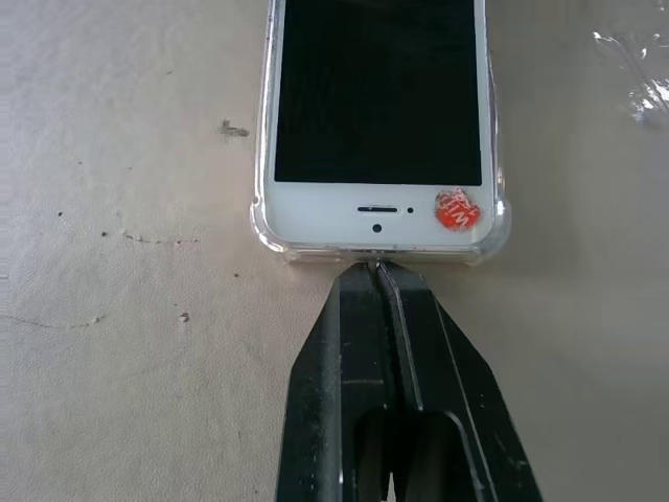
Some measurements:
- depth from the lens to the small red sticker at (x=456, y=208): 10.0 cm
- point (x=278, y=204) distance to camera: 10.2 cm
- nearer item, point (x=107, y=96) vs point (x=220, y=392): point (x=220, y=392)
